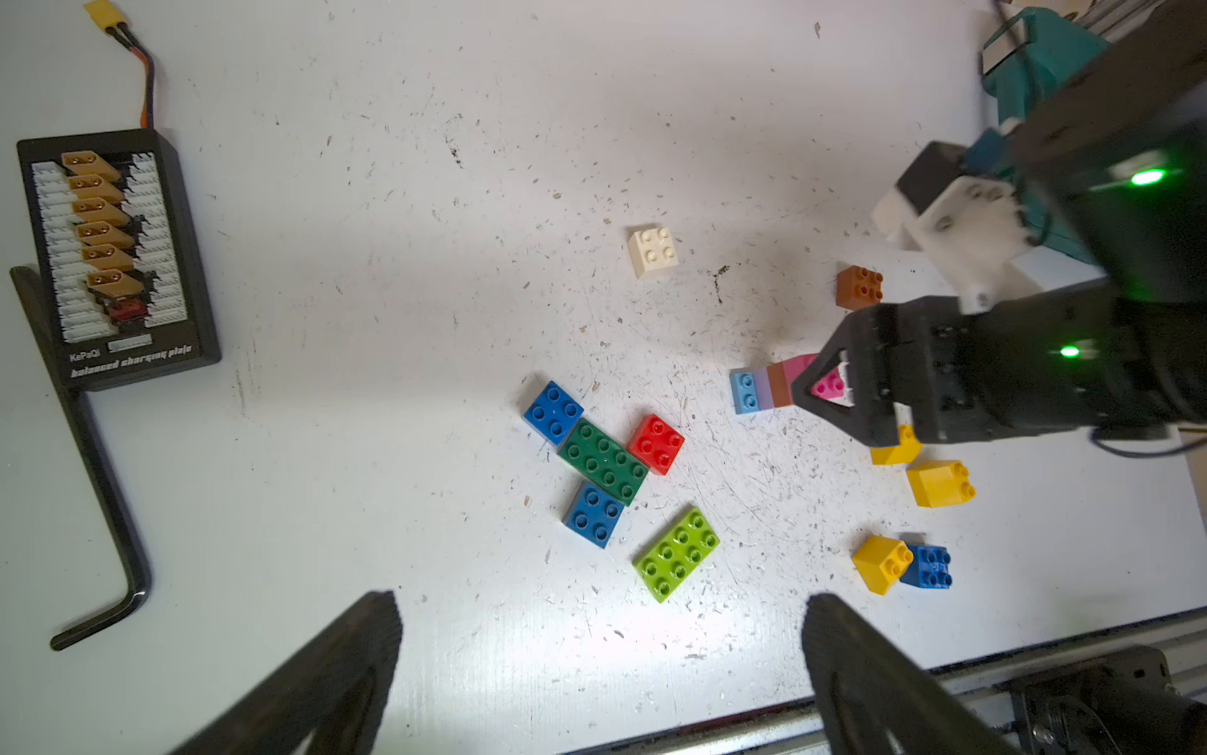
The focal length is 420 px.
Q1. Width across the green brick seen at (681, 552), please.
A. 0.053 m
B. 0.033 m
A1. B.

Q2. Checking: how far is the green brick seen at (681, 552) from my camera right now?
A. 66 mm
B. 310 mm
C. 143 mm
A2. B.

